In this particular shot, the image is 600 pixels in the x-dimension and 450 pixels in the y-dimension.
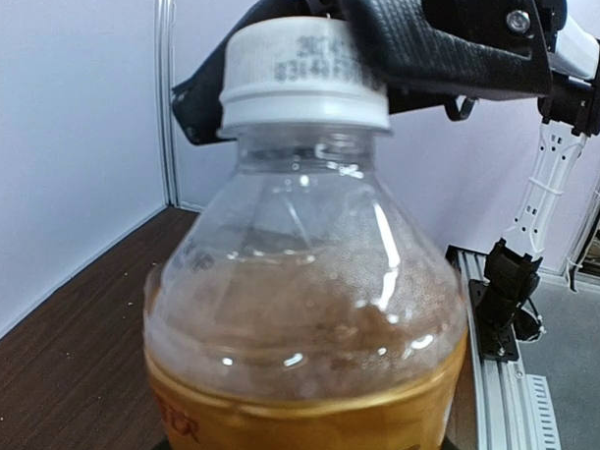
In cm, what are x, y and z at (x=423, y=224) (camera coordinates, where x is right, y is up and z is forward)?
(27.0, 0.2, 68.8)

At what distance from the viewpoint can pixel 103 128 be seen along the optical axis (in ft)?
1.883

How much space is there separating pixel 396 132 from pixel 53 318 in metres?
0.711

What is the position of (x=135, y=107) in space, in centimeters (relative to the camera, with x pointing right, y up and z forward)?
(-36.9, 26.4, 64.7)

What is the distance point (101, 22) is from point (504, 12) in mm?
699

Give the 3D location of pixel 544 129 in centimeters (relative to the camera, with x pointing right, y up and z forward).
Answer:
(32.5, 13.0, 34.6)

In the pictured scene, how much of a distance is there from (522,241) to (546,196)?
0.072 m

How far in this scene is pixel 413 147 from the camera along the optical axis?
62.3 centimetres

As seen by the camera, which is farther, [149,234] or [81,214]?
[149,234]

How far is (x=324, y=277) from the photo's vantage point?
0.205 ft

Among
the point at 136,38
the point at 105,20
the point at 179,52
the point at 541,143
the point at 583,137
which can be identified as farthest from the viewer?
the point at 179,52

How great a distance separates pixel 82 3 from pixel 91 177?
1.136 ft

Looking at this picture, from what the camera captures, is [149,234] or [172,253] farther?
[149,234]

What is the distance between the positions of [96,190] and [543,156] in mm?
778

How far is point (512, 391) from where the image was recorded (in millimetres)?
357

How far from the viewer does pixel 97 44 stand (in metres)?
0.497

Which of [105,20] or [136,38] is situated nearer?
[105,20]

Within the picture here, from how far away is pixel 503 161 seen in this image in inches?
22.67

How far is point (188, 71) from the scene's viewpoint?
0.685 m

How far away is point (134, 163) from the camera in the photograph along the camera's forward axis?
26.89 inches

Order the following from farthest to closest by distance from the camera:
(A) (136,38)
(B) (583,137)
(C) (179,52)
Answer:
1. (C) (179,52)
2. (A) (136,38)
3. (B) (583,137)

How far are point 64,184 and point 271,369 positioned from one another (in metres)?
0.634

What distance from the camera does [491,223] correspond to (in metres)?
0.639
